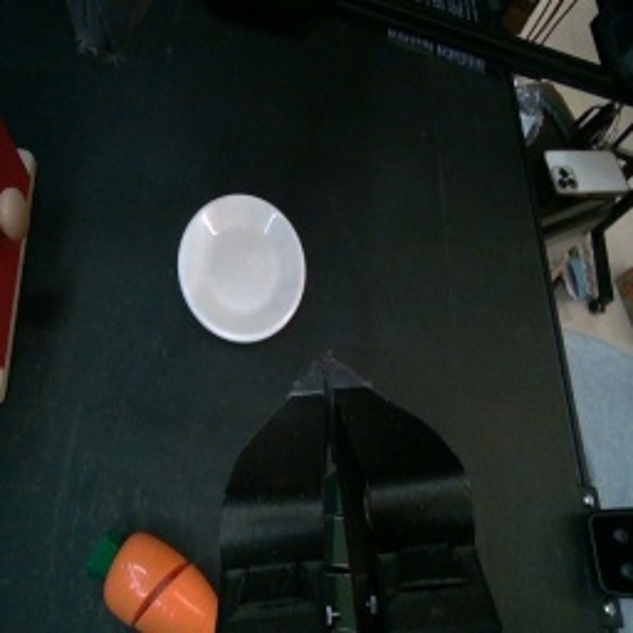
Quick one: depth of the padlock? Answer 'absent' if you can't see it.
absent
Is the gap between the camera and the point at [349, 147] smaller than 800 mm? (Y/N)
Y
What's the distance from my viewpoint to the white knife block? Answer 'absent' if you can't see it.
absent
Could you estimate how far the point at [565, 488] is from the camera?
It's about 351 mm away.
